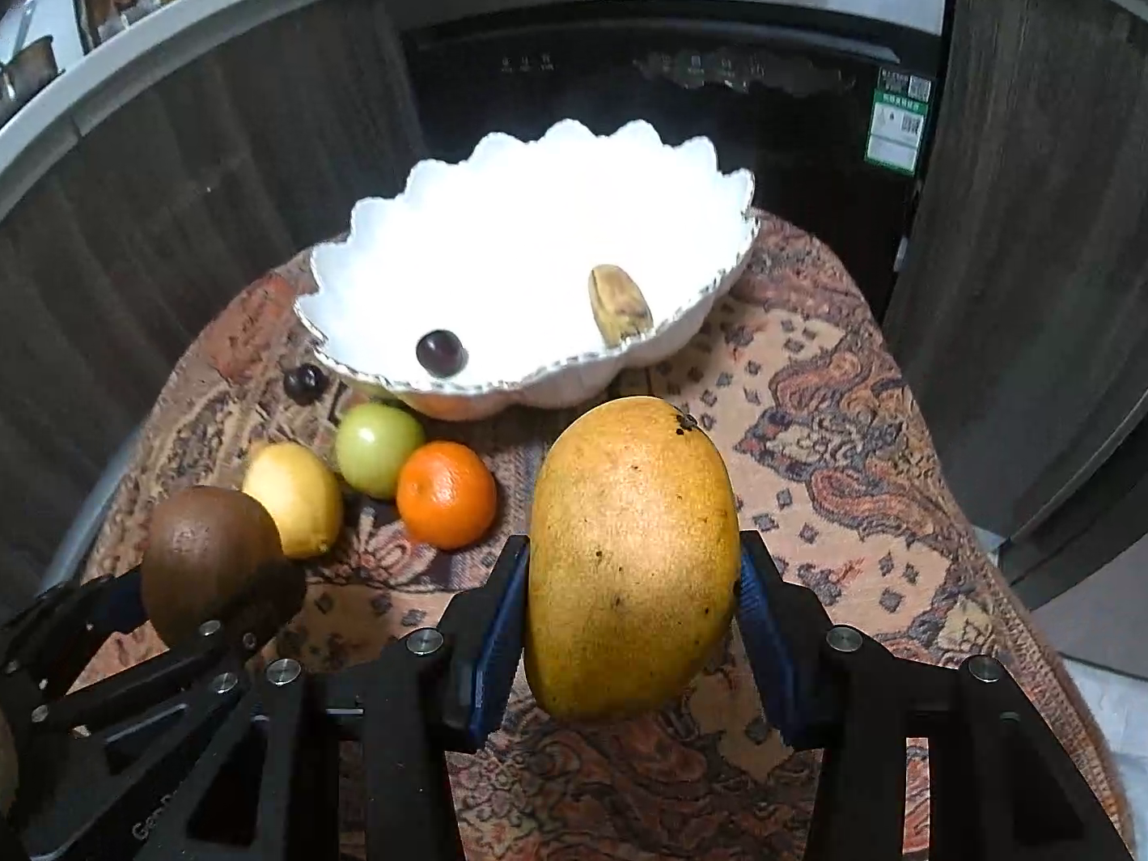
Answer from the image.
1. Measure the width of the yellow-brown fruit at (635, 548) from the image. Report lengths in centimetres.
about 4.5 cm
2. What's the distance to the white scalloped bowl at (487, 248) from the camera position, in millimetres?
about 350 mm
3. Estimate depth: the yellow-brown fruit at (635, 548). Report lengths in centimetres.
about 9.6 cm
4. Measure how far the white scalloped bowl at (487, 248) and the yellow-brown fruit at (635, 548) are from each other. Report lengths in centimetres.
about 31.4 cm
